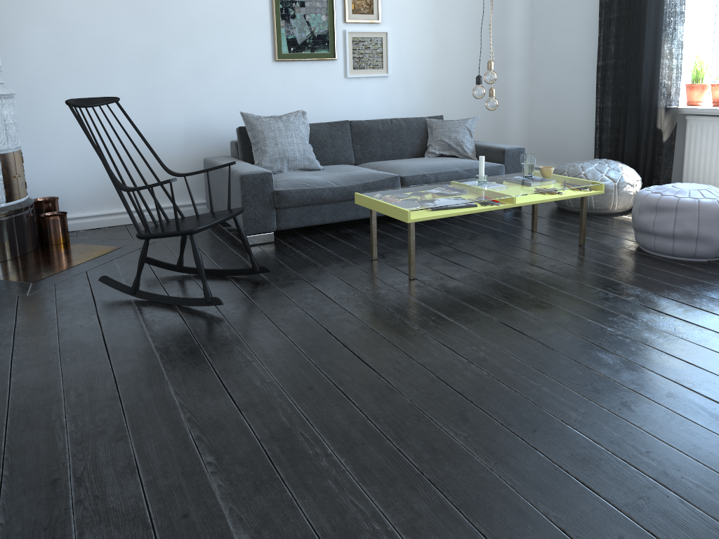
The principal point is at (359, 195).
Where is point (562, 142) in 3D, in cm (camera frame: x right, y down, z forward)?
(199, -52, 606)

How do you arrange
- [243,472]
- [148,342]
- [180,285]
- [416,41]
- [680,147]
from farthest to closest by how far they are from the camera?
[416,41] > [680,147] > [180,285] > [148,342] > [243,472]

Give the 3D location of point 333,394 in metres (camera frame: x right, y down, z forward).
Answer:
(-0.09, 0.69, 2.14)

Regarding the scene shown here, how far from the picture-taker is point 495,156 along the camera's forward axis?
5.00 m

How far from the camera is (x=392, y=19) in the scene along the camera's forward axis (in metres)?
5.55

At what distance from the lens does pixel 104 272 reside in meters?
3.57

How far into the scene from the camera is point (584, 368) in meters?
2.27

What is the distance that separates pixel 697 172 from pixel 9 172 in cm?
495

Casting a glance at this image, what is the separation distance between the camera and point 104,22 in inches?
177

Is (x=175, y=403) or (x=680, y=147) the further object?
(x=680, y=147)

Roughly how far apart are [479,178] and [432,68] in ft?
7.40

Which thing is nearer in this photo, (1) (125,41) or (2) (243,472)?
(2) (243,472)

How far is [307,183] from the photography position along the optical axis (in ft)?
13.8

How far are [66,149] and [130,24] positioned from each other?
1.02 m

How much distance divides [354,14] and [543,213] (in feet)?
7.63

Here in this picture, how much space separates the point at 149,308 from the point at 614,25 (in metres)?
4.31

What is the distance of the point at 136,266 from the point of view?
3686mm

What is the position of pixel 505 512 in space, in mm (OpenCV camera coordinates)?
(365, 790, 1541)

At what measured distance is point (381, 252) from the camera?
3830 mm

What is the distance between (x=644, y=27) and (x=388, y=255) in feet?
9.78

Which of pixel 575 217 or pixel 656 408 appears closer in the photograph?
pixel 656 408

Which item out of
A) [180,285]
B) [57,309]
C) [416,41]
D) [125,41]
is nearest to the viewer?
[57,309]

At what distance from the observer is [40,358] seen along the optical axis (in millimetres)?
2473
